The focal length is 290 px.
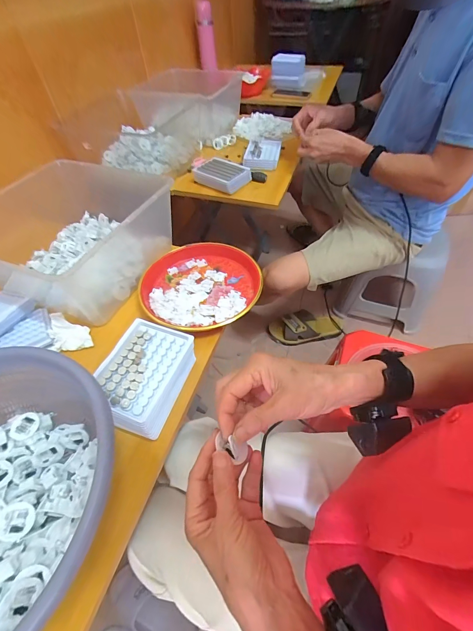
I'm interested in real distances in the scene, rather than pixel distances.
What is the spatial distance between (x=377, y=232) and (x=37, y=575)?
0.900m

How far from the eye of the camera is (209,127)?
904 mm

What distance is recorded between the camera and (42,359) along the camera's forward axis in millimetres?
339

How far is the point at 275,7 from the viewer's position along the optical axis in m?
1.213

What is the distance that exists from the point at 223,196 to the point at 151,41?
0.825 meters

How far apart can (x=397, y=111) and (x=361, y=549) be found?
858mm

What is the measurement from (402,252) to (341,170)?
1.040 feet

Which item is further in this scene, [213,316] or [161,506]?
[213,316]

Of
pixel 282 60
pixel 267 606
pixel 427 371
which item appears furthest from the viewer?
pixel 282 60

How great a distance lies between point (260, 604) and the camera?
194 millimetres

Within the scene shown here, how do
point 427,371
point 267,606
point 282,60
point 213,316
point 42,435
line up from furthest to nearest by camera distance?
point 282,60
point 213,316
point 42,435
point 427,371
point 267,606

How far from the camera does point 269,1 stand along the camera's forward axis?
116.1 cm

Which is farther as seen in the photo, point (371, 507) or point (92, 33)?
point (92, 33)

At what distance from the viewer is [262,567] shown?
0.680 ft

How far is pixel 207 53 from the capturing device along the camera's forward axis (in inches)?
44.57

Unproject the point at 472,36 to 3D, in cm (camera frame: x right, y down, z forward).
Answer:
(41.2, -48.6, 50.5)

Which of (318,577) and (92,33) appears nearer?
(318,577)

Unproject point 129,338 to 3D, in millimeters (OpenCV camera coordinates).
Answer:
(-149, 33, 405)

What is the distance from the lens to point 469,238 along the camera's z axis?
1.413m

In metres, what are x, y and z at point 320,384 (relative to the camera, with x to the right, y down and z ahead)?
(0.074, 0.061, 0.253)

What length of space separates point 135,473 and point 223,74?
1.117 metres

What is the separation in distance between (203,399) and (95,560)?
565 millimetres

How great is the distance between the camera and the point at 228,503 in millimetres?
225
